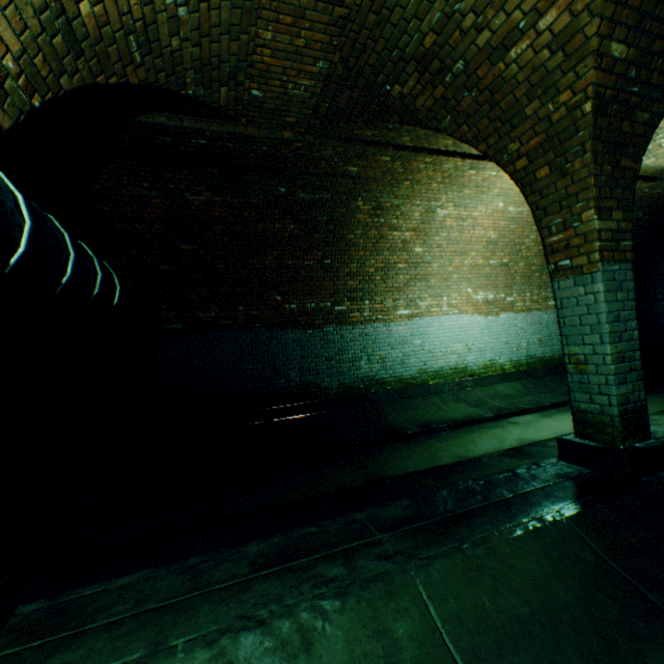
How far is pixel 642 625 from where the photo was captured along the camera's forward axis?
5.81 feet

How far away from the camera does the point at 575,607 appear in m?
1.84

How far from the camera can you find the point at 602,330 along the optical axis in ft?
9.77

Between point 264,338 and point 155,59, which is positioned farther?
point 264,338

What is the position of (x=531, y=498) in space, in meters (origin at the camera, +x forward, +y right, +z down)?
(2.66, 1.60, 1.33)

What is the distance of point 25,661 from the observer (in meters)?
1.59

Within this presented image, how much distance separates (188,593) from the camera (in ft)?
6.37

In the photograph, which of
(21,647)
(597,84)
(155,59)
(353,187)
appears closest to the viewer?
(21,647)

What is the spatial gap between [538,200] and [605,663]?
349cm

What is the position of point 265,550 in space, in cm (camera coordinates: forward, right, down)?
(230, -46, 151)

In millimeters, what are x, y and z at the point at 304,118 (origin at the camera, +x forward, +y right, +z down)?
(4363, -361, -2802)

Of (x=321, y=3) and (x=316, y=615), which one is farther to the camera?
(x=321, y=3)

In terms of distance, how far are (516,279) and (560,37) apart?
7374 mm

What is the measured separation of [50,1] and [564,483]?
16.4 ft

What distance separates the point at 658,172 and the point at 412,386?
6.75 m

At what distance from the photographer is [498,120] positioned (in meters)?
3.32

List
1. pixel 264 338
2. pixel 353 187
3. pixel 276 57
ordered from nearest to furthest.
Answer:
1. pixel 276 57
2. pixel 353 187
3. pixel 264 338

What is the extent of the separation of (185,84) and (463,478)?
5.17 metres

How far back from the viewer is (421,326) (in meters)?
8.16

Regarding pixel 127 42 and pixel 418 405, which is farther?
pixel 418 405

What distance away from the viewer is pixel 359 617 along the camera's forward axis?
1.73m

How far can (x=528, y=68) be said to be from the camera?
2.88m

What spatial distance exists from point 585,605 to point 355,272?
638 centimetres
